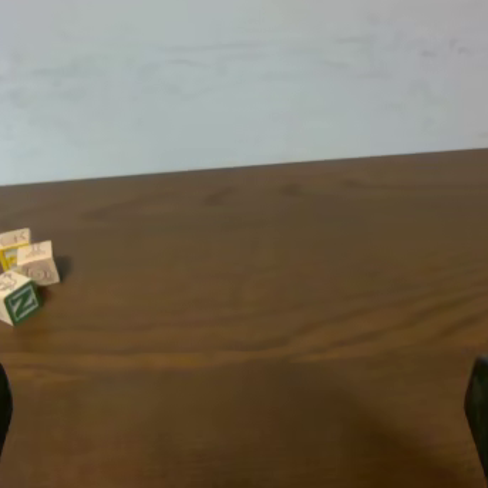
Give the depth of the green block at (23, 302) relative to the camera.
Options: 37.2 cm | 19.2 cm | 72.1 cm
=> 37.2 cm
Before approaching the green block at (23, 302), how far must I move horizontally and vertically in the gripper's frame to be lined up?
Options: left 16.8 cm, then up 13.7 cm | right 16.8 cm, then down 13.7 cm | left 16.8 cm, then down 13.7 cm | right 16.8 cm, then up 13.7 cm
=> left 16.8 cm, then down 13.7 cm
